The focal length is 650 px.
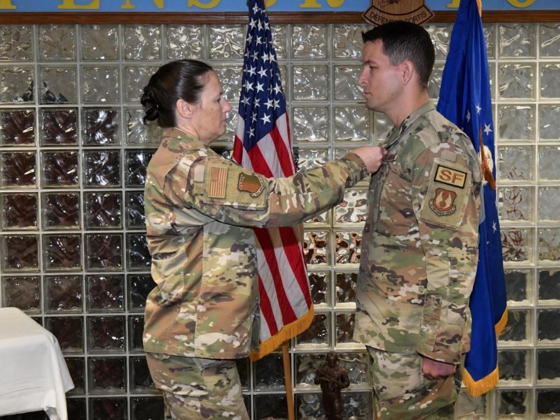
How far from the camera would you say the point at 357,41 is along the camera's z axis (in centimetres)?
337

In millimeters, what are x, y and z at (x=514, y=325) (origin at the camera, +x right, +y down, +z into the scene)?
(1261, 620, 3512)

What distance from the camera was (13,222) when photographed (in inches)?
133

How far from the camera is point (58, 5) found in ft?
10.7

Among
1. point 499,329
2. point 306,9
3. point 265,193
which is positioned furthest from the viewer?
point 306,9

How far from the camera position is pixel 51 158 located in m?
3.35

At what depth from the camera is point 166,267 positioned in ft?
5.91

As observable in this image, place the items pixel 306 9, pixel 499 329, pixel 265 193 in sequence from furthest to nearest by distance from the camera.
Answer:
1. pixel 306 9
2. pixel 499 329
3. pixel 265 193

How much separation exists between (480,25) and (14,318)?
227 cm

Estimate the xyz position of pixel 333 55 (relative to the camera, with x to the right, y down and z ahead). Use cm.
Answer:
(28, -80, 337)

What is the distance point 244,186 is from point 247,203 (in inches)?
1.8

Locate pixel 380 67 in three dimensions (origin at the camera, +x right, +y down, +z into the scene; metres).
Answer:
(0.30, -0.43, 1.98)

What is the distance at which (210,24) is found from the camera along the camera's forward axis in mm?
3305

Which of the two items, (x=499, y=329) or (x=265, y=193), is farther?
(x=499, y=329)

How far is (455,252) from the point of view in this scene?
67.4 inches

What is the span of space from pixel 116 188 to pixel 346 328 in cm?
142

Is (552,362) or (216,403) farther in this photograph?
(552,362)

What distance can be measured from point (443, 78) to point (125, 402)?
91.0 inches

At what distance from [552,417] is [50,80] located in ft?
10.5

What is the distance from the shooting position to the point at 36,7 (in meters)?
3.25

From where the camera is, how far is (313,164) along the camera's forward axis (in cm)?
341

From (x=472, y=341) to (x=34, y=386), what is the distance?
168 cm
